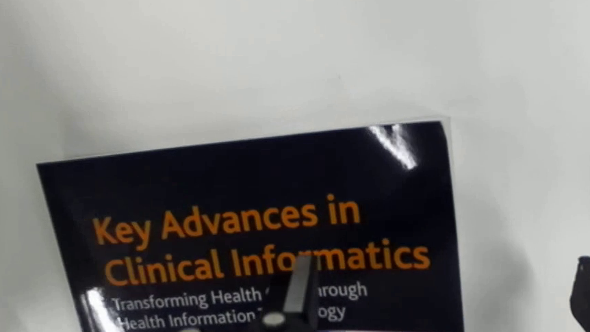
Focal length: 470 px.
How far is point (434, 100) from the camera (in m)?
0.17
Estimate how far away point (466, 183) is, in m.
0.17
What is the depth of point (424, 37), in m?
0.16
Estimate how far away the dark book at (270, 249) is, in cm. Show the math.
Actual size: about 16.3 cm
Endpoints: (74, 303), (453, 200)
Apparent size = sqrt((453 - 74)^2 + (303 - 200)^2) = 393 px
Distance = focal length * actual size / apparent size = 470 * 16.3 / 393 = 19.5 cm
